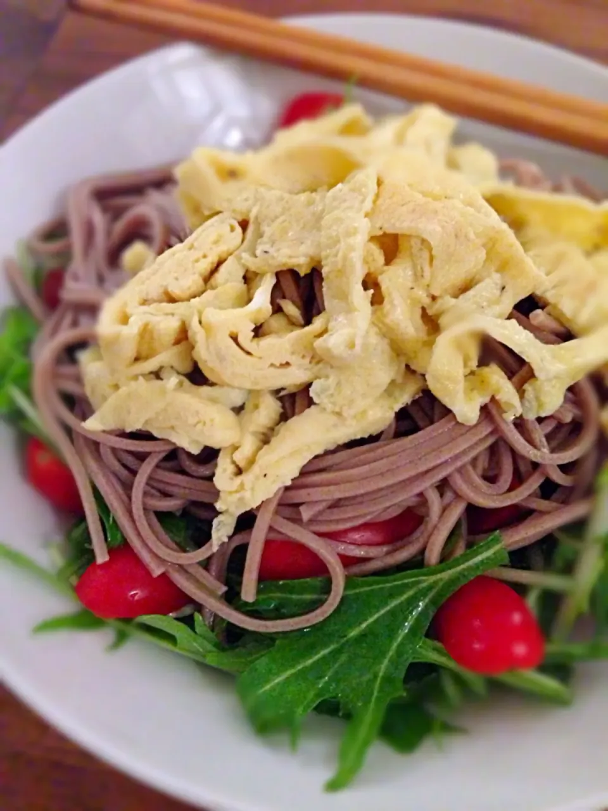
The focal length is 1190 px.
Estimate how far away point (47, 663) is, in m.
0.280
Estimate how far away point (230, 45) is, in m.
0.369
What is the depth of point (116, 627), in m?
0.291
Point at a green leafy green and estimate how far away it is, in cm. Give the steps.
Pixel: (356, 652)
Endpoints: (259, 730), (498, 535)
Size in pixels = √((498 - 259)² + (730 - 535)²) = 308 px
Actual size ≈ 7.2 cm
Distance from the camera = focal length · actual size / size in pixels = 1190 · 7.2 / 308 = 27.8 cm
